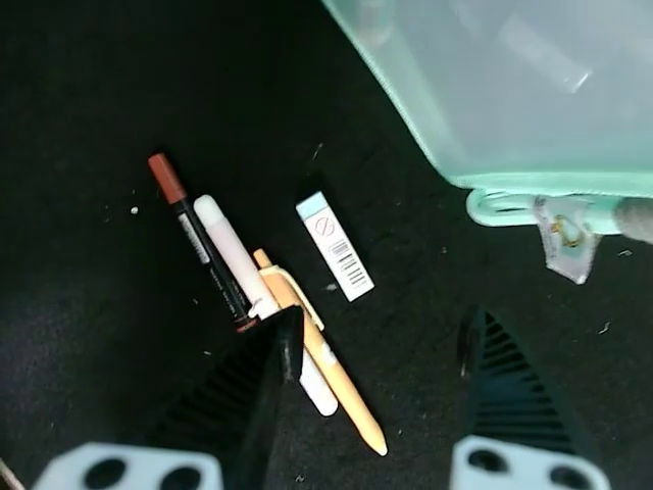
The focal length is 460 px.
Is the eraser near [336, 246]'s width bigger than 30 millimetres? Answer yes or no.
no
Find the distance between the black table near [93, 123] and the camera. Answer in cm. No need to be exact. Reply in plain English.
From where the picture was taken, the black table near [93, 123] is about 24 centimetres away.
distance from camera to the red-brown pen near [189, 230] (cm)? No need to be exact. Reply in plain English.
The red-brown pen near [189, 230] has a depth from the camera of 25 centimetres.
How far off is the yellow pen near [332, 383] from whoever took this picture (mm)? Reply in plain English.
The yellow pen near [332, 383] appears at a camera distance of 270 millimetres.
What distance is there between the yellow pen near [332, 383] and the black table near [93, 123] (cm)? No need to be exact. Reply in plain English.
The direct distance between the yellow pen near [332, 383] and the black table near [93, 123] works out to 19 centimetres.
